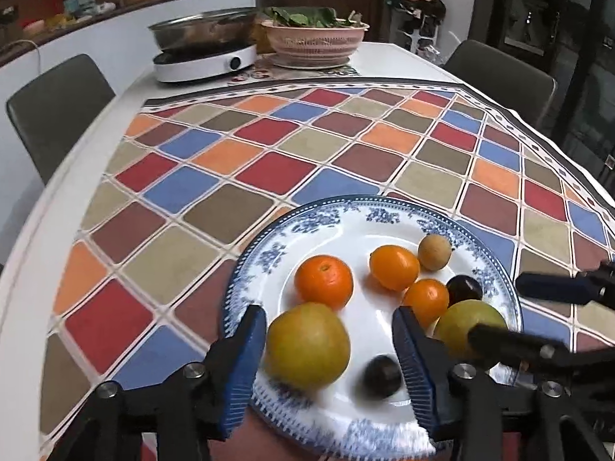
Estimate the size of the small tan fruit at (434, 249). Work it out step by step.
Actual span ≈ 2.8 cm
Endpoints: (432, 270), (437, 234)
Span in pixels = √((437 - 432)² + (270 - 234)²) = 36 px
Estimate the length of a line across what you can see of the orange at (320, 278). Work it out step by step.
Actual span ≈ 3.9 cm
Endpoints: (296, 272), (353, 288)
Span in pixels = √((353 - 296)² + (288 - 272)²) = 59 px
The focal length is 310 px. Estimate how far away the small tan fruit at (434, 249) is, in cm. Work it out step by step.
Depth = focal length · actual span / span in pixels = 310 · 2.8 / 36 = 24.1 cm
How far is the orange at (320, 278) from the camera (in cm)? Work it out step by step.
Depth = focal length · actual span / span in pixels = 310 · 3.9 / 59 = 20.5 cm
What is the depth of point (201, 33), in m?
0.481
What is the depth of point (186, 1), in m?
1.188
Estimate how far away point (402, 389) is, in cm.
17.1
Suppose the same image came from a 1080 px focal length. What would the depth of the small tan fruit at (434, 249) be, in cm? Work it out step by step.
Depth = focal length · actual span / span in pixels = 1080 · 2.8 / 36 = 84.0 cm
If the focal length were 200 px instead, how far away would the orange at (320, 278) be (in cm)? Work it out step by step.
Depth = focal length · actual span / span in pixels = 200 · 3.9 / 59 = 13.2 cm
